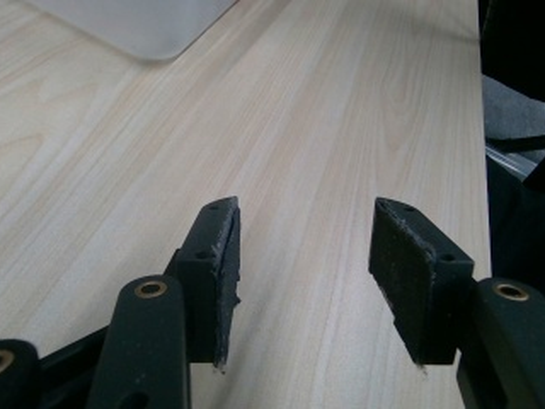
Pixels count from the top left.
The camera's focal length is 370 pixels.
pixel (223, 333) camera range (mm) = 79
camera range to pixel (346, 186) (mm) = 204
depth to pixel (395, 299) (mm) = 90
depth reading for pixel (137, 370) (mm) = 52
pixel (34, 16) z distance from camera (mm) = 207
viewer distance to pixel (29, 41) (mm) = 196
